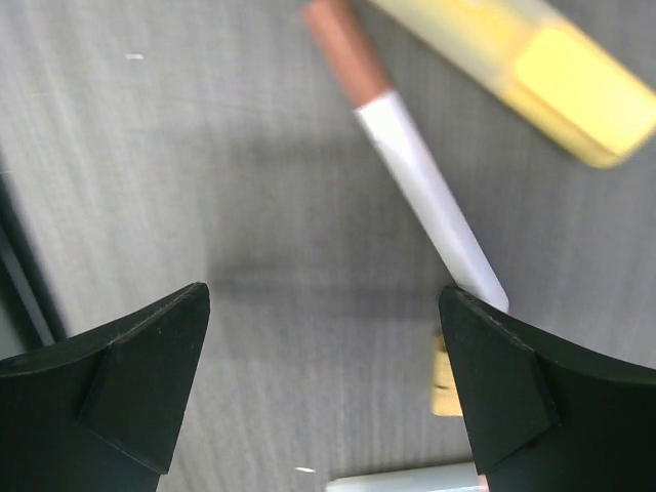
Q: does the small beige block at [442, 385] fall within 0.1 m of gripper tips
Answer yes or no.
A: Yes
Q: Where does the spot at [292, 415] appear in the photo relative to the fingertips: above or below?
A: Below
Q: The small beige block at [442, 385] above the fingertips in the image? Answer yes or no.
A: No
